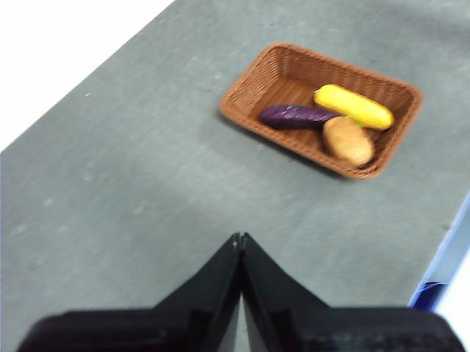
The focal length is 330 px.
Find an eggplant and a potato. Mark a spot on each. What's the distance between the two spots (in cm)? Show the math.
Eggplant: pixel (294, 115), depth ≈ 55.8 cm
Potato: pixel (348, 140), depth ≈ 51.2 cm
Difference in the image plane ≈ 8.9 cm
Depth difference = 55.8 - 51.2 = 4.6 cm
Straight-line distance = √(difference in the image plane² + depth difference²) = √(8.9² + 4.6²) = 10.0 cm
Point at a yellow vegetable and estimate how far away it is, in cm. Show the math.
Pixel: (354, 106)
Edges: (319, 89), (391, 126)
Apparent size = √((391 - 319)² + (126 - 89)²) = 81 px
Physical size ≈ 13.8 cm
Depth = focal length · physical size / apparent size = 330 · 13.8 / 81 = 56.2 cm
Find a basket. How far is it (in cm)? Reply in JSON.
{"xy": [242, 92], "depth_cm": 61.2}
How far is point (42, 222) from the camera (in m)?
0.608
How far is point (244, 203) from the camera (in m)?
0.555
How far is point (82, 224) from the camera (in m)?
0.591
